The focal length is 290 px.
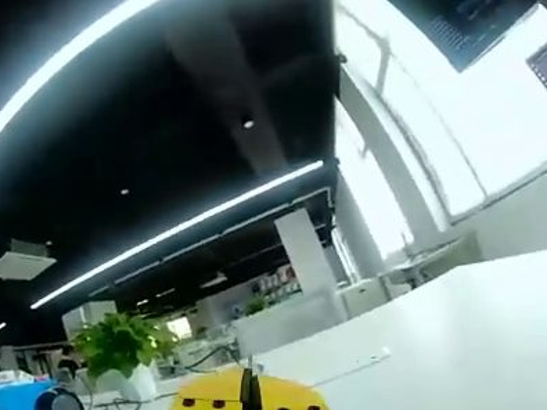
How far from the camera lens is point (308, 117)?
3.389 metres

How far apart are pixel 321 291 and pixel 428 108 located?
134.6cm

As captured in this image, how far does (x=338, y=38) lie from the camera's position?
91.91 inches

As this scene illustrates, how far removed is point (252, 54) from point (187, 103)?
2.418 ft

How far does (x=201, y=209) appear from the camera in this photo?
4.238 meters

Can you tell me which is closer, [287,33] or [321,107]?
[287,33]

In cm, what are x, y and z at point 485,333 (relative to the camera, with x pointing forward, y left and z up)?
(29.2, -28.9, -16.4)

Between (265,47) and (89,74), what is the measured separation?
1460mm

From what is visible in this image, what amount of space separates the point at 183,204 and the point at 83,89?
91.03 inches

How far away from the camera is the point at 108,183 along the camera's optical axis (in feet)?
9.591

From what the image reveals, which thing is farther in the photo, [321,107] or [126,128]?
[321,107]

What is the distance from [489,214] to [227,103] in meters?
2.386

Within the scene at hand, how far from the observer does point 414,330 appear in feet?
1.602

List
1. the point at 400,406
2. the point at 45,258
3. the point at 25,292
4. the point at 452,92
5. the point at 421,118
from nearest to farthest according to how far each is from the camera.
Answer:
the point at 400,406 → the point at 452,92 → the point at 421,118 → the point at 45,258 → the point at 25,292

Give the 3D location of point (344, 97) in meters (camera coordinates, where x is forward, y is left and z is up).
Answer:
(2.829, -0.723, 1.111)

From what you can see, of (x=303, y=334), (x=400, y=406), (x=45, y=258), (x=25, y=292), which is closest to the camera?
(x=400, y=406)

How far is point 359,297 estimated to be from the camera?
9.096ft

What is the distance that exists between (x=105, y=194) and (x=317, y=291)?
9.546 ft

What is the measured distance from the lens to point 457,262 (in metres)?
1.584

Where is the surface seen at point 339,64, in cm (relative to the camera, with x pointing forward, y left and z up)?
(261.9, -65.4, 139.5)

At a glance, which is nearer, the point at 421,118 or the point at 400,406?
the point at 400,406

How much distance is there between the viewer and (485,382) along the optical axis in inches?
7.32

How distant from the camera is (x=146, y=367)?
791 mm
